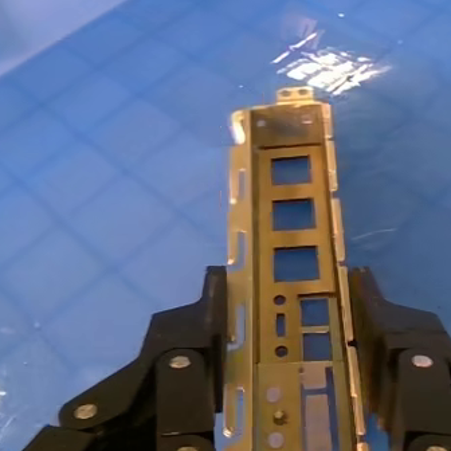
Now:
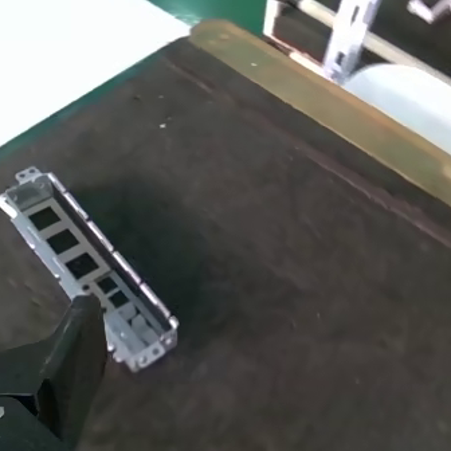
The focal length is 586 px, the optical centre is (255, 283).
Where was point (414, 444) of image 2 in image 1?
out of view
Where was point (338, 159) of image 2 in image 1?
out of view
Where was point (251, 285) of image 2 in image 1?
out of view
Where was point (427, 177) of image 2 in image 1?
out of view
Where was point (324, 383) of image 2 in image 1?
out of view
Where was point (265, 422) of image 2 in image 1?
out of view
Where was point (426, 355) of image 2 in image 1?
out of view
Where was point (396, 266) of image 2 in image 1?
out of view
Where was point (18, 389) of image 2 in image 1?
on the gripper
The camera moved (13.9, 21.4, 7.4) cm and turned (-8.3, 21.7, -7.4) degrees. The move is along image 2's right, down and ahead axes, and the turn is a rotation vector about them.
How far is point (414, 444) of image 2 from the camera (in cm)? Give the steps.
Match in image 1: out of view, so can't triangulate
Depth by eye ~ 32.7 cm
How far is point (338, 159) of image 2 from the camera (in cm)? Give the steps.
Match in image 1: out of view, so can't triangulate
Depth by eye ~ 40.8 cm
